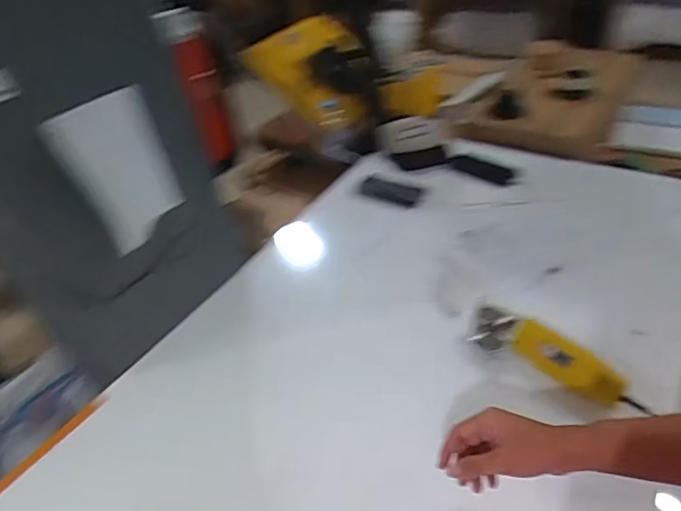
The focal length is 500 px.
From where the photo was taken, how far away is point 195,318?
2.961ft

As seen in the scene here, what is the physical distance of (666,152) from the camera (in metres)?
1.269

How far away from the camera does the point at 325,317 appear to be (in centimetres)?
93.4

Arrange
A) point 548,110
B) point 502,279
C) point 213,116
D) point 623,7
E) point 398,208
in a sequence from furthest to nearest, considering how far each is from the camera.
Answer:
point 623,7 > point 213,116 > point 548,110 > point 398,208 > point 502,279

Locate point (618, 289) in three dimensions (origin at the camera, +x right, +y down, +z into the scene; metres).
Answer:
(0.516, 0.062, 0.896)

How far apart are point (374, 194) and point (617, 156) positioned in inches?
26.01

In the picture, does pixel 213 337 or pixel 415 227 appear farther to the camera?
pixel 415 227

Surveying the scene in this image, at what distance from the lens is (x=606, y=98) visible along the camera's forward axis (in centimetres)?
127.7

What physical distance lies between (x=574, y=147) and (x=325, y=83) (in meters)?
0.791

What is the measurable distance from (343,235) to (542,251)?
1.304 feet

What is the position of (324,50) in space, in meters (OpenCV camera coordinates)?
(-0.046, -0.592, 1.460)

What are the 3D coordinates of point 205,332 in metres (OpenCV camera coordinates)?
(-0.235, 0.134, 0.898)

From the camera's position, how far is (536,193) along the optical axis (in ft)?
3.483

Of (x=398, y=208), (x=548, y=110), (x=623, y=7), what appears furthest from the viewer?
(x=623, y=7)

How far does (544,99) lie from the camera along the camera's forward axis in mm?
1288

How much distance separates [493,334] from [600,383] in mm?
163

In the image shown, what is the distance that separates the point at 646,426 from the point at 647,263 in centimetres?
50.3

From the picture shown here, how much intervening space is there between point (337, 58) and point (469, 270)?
0.840 meters

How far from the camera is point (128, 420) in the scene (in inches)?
32.91

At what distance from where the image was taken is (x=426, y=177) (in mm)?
1155

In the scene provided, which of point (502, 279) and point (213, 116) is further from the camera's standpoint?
point (213, 116)

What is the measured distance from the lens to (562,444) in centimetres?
50.6
